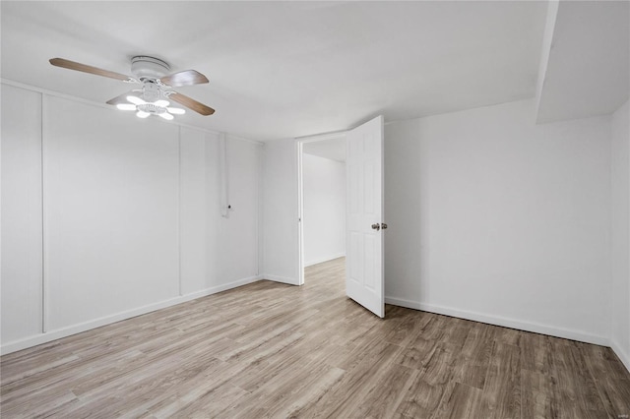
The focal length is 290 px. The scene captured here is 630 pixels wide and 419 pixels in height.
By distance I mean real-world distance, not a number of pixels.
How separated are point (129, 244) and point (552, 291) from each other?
4.29 metres

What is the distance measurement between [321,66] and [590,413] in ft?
9.08

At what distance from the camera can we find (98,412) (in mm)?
1730

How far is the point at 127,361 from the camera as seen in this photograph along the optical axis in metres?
2.31

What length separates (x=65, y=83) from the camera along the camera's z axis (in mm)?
2482

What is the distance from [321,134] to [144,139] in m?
2.25

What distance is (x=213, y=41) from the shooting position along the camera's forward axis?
1847 mm

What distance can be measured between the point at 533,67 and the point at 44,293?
447 cm

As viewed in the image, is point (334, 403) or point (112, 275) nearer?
point (334, 403)

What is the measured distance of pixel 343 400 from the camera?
71.4 inches

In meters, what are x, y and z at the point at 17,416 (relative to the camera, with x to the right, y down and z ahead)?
(-1.73, 1.20, 1.70)

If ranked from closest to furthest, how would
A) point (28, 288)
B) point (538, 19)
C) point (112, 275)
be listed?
point (538, 19)
point (28, 288)
point (112, 275)

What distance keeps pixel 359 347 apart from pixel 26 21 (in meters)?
3.13

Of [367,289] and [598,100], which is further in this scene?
[367,289]

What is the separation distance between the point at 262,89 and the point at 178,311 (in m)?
2.65

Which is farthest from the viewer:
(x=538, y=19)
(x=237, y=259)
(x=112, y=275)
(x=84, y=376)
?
(x=237, y=259)

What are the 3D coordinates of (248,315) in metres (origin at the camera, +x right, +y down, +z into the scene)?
(-0.74, 1.18, 3.27)

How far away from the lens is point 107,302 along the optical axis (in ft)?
9.95

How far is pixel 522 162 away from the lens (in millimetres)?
2859

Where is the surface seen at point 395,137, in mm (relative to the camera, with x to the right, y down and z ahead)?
(988, -891, 3596)

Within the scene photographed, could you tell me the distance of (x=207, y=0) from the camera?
1479 millimetres

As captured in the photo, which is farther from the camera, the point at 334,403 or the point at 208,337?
the point at 208,337

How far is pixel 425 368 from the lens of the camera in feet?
7.12
